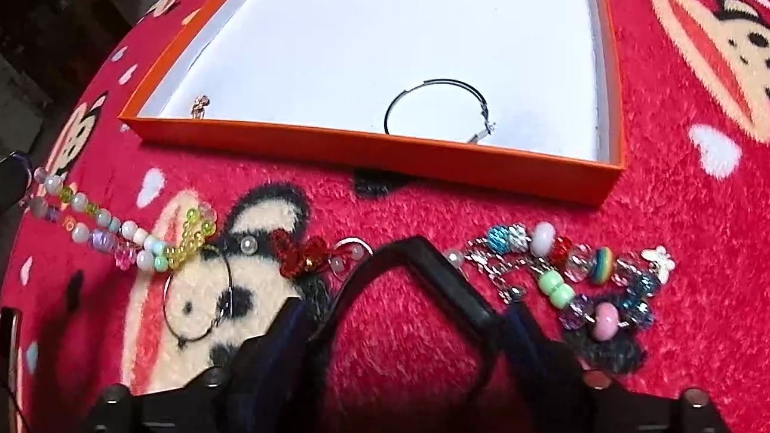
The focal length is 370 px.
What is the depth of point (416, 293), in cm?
13.1
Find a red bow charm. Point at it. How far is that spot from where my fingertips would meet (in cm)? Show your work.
Where the fingertips would meet: at (406, 308), depth ≈ 12.9 cm
Red bow charm: at (297, 259), depth ≈ 13.6 cm
Ahead = object depth - fingertip depth = 13.6 - 12.9 = 0.7 cm
Right of the fingertips ≈ -4.2 cm
Down from the fingertips ≈ -1.7 cm
Straight-line distance = √(ahead² + right² + down²) = √(0.7² + (-4.2)² + (-1.7)²) = 4.6 cm
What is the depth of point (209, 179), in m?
0.185
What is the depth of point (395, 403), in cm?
11.3
